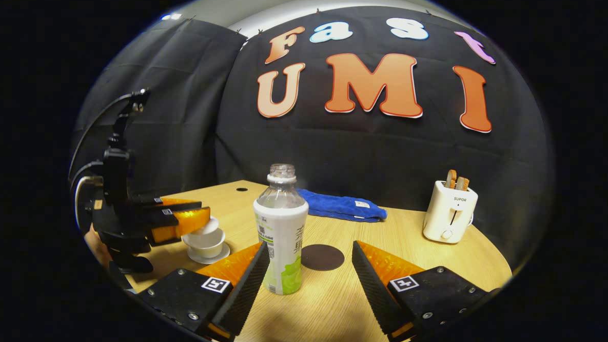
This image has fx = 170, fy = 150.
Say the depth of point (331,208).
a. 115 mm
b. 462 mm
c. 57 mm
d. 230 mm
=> b
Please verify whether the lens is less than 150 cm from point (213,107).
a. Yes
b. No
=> a
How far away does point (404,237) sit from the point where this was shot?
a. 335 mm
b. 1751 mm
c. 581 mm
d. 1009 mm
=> a
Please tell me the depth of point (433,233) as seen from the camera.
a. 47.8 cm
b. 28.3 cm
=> b
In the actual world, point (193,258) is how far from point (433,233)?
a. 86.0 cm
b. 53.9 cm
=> b
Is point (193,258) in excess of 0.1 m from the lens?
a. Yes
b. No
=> a
